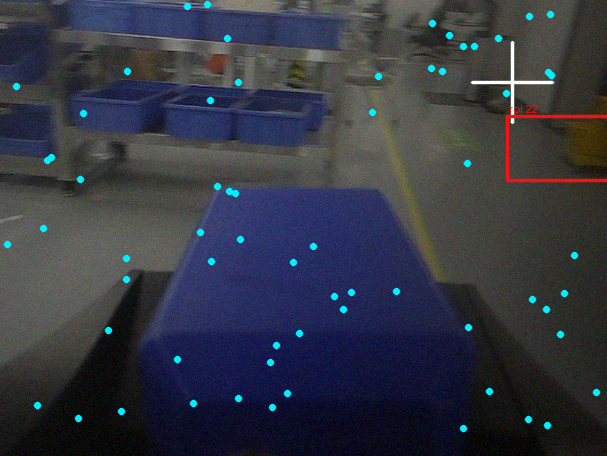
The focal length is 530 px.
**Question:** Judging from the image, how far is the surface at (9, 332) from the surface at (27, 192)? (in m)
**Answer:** 1.12 m.

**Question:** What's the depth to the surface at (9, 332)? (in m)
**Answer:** 1.67 m.

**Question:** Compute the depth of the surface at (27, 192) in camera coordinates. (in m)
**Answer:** 2.58 m.

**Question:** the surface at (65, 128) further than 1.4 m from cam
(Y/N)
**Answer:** Y.

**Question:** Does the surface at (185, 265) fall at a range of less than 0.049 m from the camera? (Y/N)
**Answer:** N.

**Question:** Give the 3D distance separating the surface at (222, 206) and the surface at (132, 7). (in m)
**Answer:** 2.25 m.

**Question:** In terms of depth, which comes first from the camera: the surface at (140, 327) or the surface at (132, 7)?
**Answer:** The surface at (140, 327).

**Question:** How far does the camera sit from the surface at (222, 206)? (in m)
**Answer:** 0.11 m.

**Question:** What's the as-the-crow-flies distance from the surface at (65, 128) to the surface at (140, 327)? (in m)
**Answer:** 2.47 m.

